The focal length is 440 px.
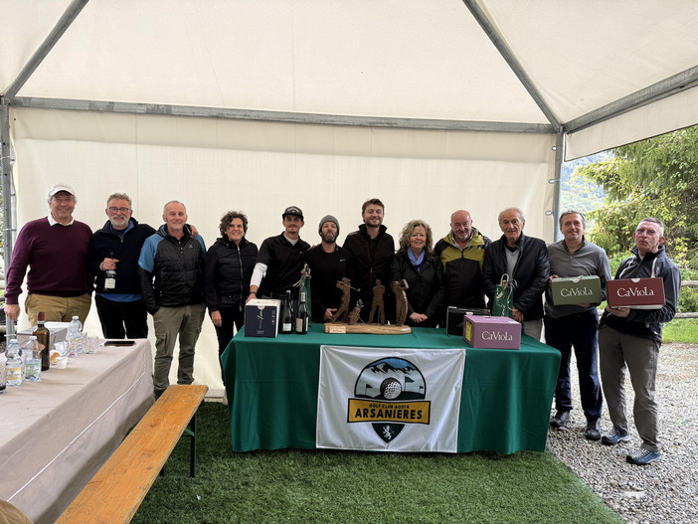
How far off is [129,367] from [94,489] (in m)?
0.87

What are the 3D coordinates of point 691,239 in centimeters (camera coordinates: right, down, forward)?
(780, -52, 1013)

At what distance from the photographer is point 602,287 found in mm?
3119

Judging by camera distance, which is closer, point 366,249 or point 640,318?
point 640,318

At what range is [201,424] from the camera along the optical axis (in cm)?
331

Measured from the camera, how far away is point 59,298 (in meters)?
3.25

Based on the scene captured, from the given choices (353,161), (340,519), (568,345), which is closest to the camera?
(340,519)

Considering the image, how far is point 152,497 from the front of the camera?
2.37m

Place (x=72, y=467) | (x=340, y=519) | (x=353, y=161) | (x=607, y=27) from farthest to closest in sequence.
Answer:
(x=353, y=161) → (x=607, y=27) → (x=340, y=519) → (x=72, y=467)

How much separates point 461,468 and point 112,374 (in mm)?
2089

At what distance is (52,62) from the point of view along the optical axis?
3488 millimetres

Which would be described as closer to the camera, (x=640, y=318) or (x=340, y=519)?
(x=340, y=519)

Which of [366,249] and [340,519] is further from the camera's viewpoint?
[366,249]

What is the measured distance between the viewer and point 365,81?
144 inches

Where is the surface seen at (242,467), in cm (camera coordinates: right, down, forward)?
(-65, 124, 269)

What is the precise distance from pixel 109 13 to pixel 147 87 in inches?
25.0

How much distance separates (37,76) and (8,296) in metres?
1.79

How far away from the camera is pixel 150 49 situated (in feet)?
11.2

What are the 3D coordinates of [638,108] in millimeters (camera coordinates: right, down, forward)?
(2095, -1107, 3215)

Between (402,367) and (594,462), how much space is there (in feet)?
4.74

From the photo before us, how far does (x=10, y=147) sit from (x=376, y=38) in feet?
10.4

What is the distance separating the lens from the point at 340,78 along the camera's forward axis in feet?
12.0

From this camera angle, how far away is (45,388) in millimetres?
1874
